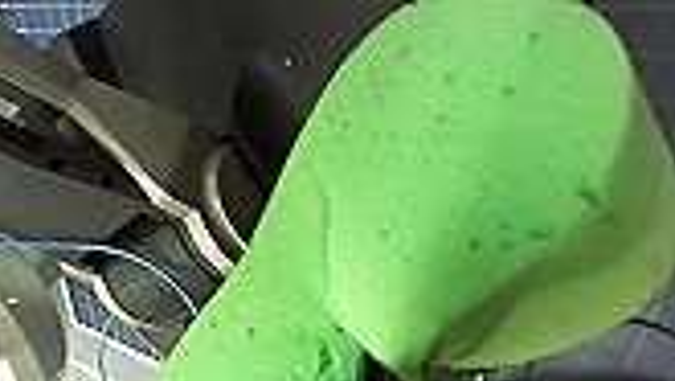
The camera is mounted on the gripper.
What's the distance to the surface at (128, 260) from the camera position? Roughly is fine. around 11 in
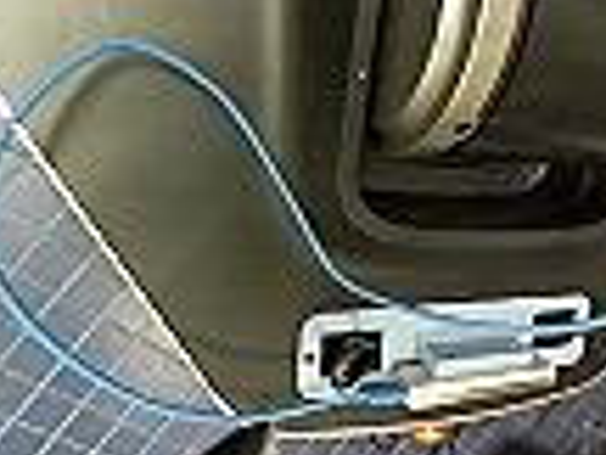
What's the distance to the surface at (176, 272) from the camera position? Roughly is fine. around 10 in
